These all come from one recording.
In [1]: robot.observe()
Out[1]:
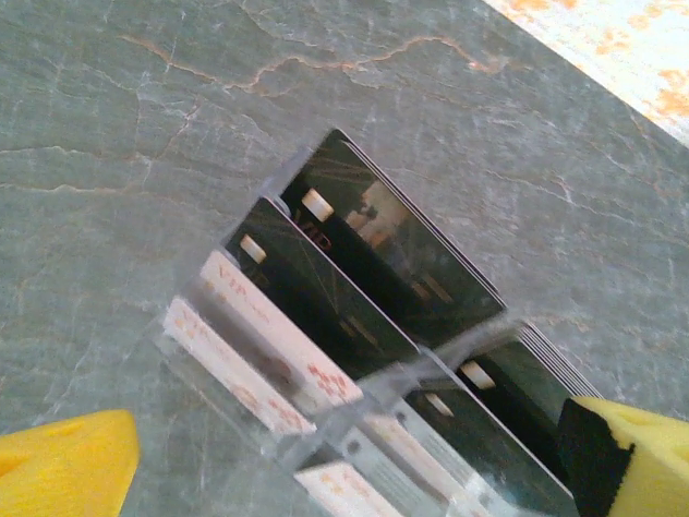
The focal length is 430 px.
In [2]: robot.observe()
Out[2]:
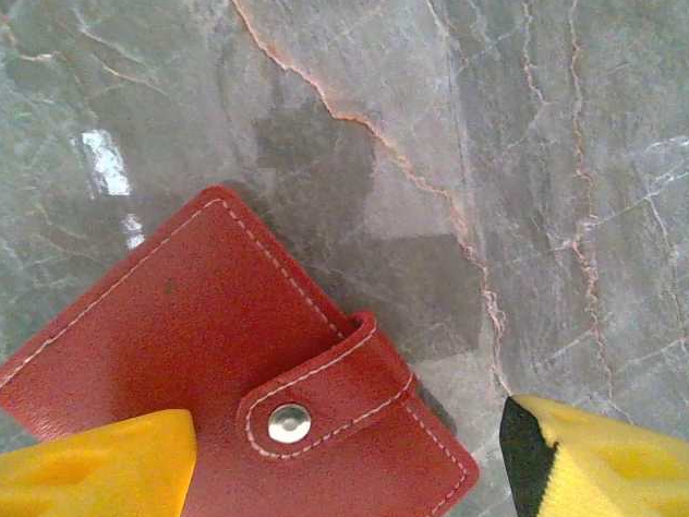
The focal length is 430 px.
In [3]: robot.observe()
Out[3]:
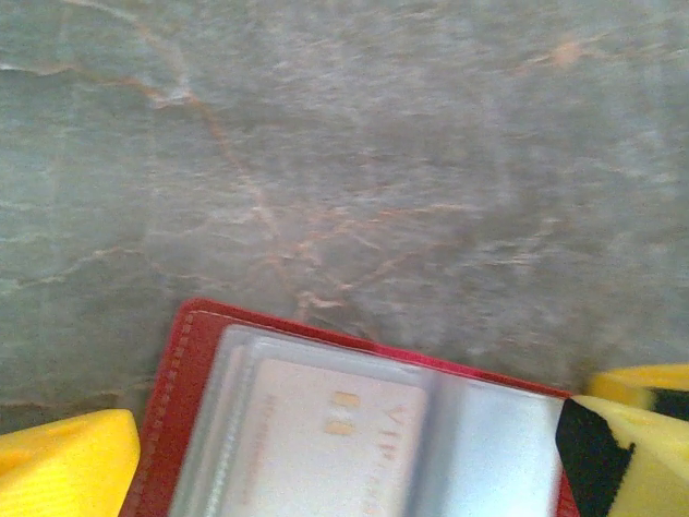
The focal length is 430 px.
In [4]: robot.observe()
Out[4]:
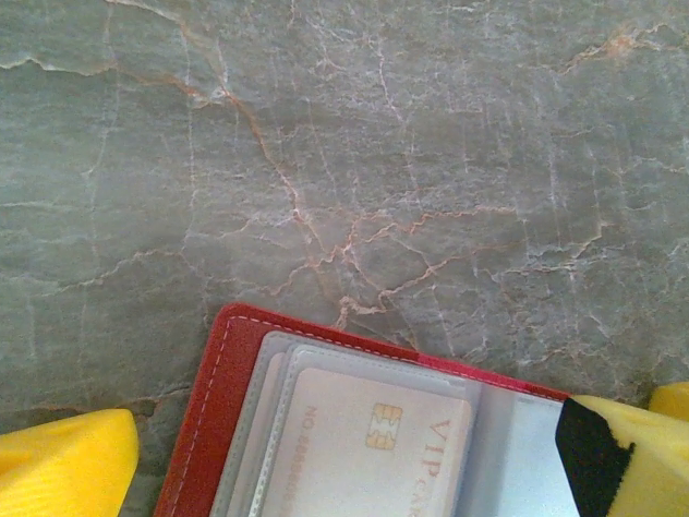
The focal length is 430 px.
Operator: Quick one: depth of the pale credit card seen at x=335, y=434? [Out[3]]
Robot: The pale credit card seen at x=335, y=434 has a depth from the camera of 116 mm.
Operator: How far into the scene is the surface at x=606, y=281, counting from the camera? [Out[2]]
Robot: The camera sees the surface at x=606, y=281 at a depth of 116 mm.
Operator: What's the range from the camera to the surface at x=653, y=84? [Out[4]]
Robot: From where the picture was taken, the surface at x=653, y=84 is about 175 mm away.
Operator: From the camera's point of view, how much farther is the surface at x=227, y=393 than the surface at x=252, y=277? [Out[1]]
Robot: The surface at x=227, y=393 is more remote from the camera than the surface at x=252, y=277 by 45 mm.
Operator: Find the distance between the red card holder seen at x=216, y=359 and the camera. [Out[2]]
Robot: Along the camera's viewing axis, the red card holder seen at x=216, y=359 is 100 mm out.
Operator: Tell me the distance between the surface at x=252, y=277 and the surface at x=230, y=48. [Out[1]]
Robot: The straight-line distance between the surface at x=252, y=277 and the surface at x=230, y=48 is 163 mm.
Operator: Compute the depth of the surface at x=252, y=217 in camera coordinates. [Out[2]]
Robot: The distance between the lens and the surface at x=252, y=217 is 97 mm.
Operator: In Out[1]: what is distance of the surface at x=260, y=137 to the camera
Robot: The estimated depth of the surface at x=260, y=137 from the camera is 262 mm.
